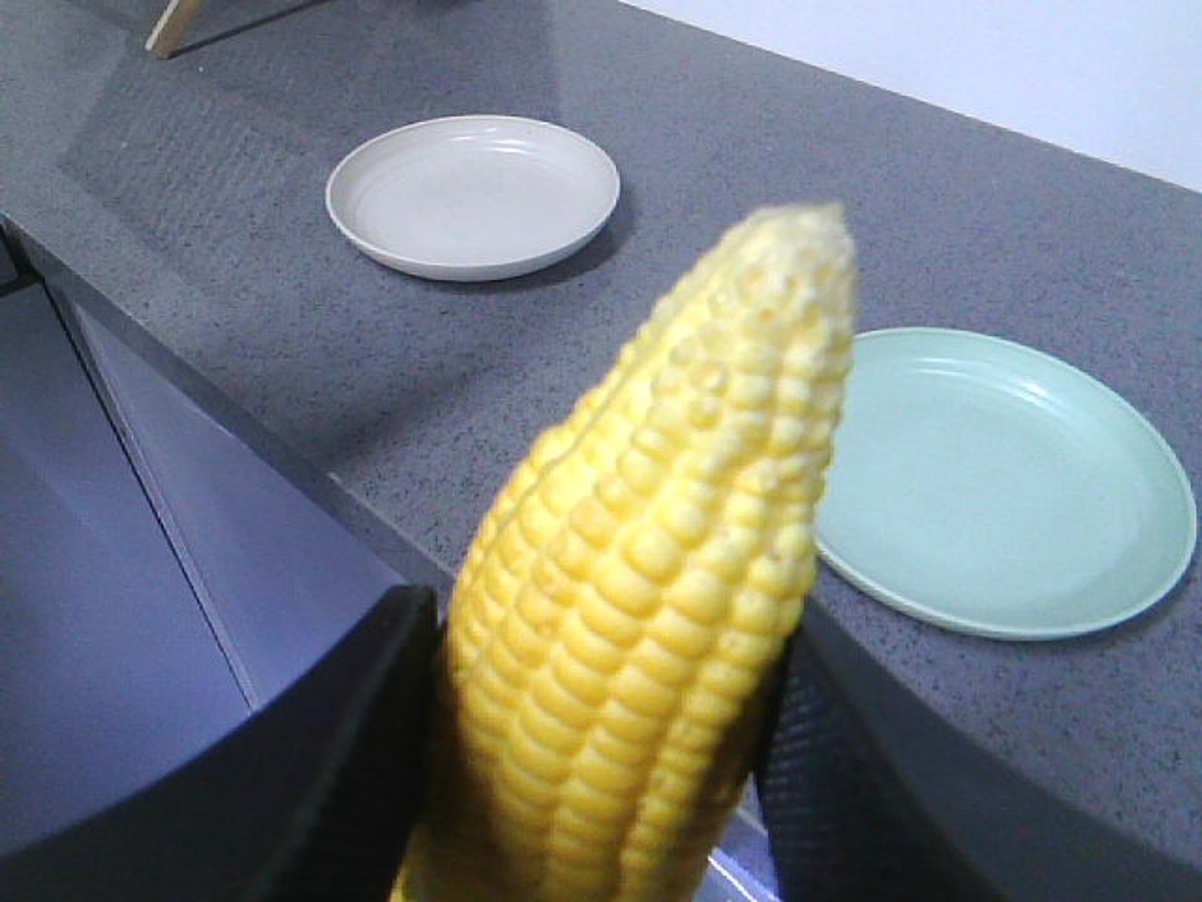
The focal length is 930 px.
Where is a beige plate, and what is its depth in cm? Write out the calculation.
Position in the image: (474, 194)
Endpoints: (323, 199), (618, 199)
Span in the image = 618 - 323 = 295 px
True span ≈ 20.7 cm
Distance from the camera = focal length · true span / span in the image = 930 · 20.7 / 295 = 65.3 cm
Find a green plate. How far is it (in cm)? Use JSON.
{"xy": [1005, 480], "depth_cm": 48.4}
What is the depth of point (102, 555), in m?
0.886
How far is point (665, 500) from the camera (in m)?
0.094
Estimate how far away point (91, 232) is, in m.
0.669
